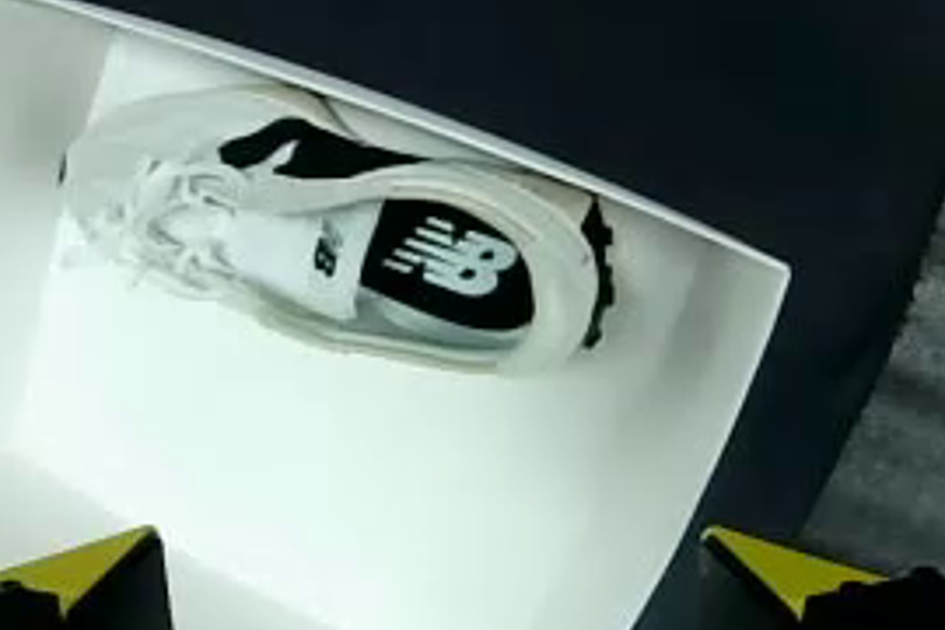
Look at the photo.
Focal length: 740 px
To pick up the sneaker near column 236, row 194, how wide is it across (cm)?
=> 8.7 centimetres
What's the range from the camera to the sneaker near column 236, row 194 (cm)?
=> 31.6 centimetres
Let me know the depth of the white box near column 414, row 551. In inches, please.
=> 15.8 inches
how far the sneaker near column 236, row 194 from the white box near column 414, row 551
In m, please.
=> 0.225 metres
